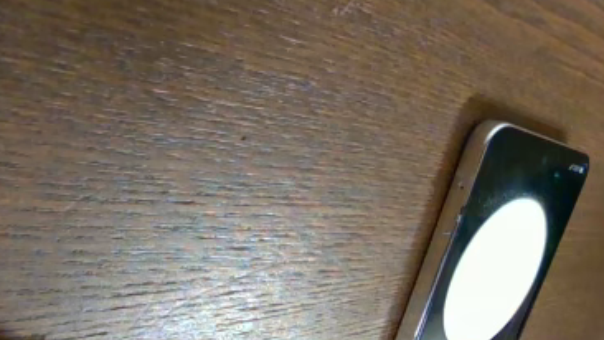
Prompt: Tell me how far it is between the spot at (x=287, y=188) and the spot at (x=471, y=228).
A: 298 mm
B: 140 mm
C: 635 mm
D: 66 mm
Response: D

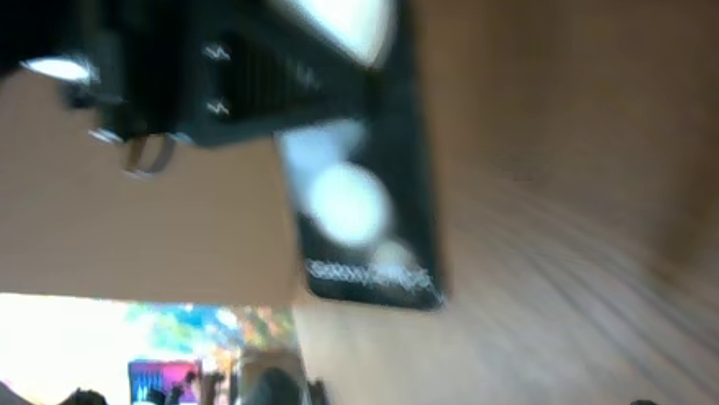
Prompt: Tell me how far it is between the spot at (x=80, y=250) and the spot at (x=499, y=386).
A: 519 mm
B: 829 mm
C: 1323 mm
Response: B

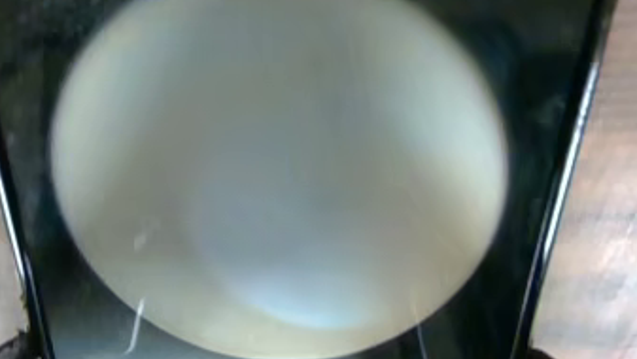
Prompt: Tell me how far it is between the spot at (x=337, y=254) and the spot at (x=392, y=57).
A: 28 mm
B: 15 mm
Response: A

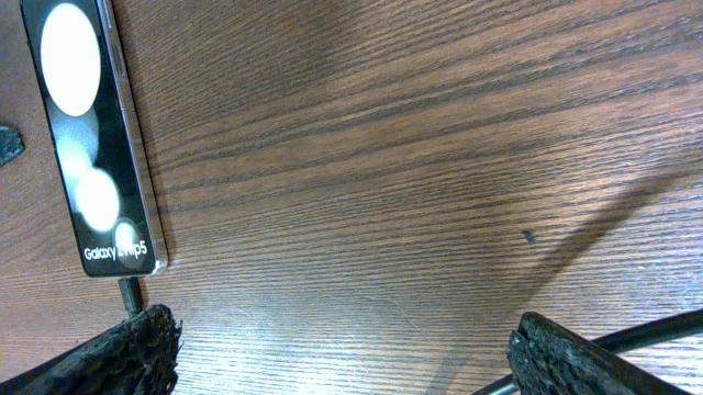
Prompt: Tell me how far it is between the spot at (x=593, y=225) and the spot at (x=111, y=213).
A: 409 mm
B: 217 mm
C: 61 mm
D: 115 mm
Response: B

